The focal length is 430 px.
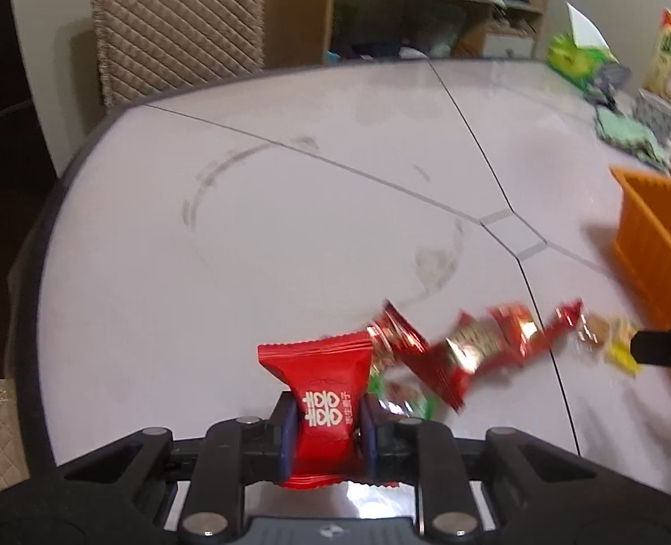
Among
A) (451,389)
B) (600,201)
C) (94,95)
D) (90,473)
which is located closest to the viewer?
(90,473)

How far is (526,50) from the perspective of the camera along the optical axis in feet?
4.28

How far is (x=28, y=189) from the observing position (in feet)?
4.85

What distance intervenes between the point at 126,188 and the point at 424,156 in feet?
0.91

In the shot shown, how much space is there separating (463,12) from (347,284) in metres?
1.30

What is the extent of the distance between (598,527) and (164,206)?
336 millimetres

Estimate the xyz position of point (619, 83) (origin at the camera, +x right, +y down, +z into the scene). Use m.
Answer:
(0.502, -0.344, 0.576)

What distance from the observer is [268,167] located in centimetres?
36.4

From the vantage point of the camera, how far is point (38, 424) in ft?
0.62

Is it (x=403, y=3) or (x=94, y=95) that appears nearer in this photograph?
(x=94, y=95)

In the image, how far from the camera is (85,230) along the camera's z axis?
11.61 inches

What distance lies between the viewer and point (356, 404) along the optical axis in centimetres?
14.4

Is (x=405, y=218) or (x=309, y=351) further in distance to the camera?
(x=405, y=218)

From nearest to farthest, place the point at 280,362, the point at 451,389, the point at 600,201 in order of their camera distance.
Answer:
the point at 280,362 < the point at 451,389 < the point at 600,201

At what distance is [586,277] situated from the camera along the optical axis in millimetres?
311

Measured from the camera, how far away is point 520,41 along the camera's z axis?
125.5cm

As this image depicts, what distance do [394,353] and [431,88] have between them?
43.6 centimetres

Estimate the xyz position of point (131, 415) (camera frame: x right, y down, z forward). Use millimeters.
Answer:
(-111, 76, 203)

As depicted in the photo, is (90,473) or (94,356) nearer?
(90,473)

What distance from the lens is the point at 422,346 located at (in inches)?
8.96

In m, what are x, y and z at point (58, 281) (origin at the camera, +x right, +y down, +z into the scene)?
(-0.198, 0.004, 0.259)

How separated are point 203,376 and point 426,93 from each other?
18.03 inches

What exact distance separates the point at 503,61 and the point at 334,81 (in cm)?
40.3
